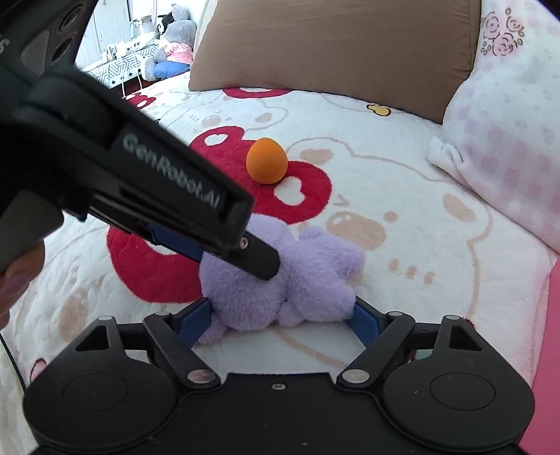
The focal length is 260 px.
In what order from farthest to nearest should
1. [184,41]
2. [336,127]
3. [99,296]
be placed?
[184,41] > [336,127] > [99,296]

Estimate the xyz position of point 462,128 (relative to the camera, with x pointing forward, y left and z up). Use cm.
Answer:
(18.8, -18.0, 11.2)

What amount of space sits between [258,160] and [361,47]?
0.246 metres

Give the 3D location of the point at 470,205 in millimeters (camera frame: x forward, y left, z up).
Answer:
(181, -169, 32)

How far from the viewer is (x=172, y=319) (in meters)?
0.093

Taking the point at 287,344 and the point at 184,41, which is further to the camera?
the point at 184,41

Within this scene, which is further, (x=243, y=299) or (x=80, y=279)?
(x=80, y=279)

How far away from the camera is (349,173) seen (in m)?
0.233

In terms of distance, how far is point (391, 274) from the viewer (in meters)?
0.158

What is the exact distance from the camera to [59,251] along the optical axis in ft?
0.685

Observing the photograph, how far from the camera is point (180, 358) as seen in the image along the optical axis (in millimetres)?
62

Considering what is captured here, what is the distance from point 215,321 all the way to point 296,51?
0.419m

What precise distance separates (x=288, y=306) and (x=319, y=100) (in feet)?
1.121

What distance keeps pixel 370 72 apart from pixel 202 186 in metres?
0.357

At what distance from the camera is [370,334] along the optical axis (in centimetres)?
10.1

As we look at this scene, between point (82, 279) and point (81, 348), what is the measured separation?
16.8cm

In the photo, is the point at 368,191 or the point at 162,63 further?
the point at 162,63

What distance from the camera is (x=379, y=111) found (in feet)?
1.011

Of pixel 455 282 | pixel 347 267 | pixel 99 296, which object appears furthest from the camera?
pixel 99 296

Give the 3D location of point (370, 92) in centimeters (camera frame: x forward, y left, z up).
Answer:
(31.9, -13.6, 22.0)

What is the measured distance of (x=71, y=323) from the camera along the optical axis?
5.95 inches

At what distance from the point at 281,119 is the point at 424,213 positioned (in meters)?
0.233

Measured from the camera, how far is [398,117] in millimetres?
294
